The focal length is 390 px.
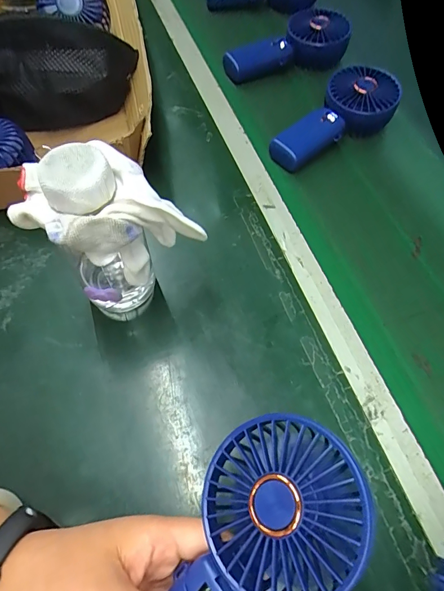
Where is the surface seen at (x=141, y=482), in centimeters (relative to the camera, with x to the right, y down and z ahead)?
(-5.9, 13.7, 28.4)

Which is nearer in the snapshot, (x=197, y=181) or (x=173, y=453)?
(x=173, y=453)

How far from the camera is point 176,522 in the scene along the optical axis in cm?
22.6

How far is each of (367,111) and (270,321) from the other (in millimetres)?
292

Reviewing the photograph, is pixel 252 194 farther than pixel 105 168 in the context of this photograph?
Yes

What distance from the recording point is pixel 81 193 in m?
0.23

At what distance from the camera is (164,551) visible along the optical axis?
0.707ft

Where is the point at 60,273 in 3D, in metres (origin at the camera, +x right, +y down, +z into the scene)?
(-0.153, -0.021, 0.365)

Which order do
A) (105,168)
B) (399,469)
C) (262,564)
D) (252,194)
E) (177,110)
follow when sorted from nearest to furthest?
(262,564), (105,168), (399,469), (252,194), (177,110)

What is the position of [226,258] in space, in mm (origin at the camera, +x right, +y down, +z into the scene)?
(4, -37, 380)

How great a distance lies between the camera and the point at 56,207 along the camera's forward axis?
0.785ft

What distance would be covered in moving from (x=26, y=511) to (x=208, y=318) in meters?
0.19

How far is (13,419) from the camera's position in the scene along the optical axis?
0.30m

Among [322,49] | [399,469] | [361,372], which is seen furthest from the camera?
[322,49]

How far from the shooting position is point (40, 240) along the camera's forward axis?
0.39 meters

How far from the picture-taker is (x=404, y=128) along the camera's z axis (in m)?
0.51

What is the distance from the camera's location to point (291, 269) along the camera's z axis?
377 millimetres

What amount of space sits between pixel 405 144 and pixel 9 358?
20.01 inches

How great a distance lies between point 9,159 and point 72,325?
0.600 feet

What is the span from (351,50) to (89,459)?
0.61 metres

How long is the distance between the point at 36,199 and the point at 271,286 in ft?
0.68

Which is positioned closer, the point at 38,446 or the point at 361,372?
the point at 38,446

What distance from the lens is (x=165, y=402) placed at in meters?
0.31
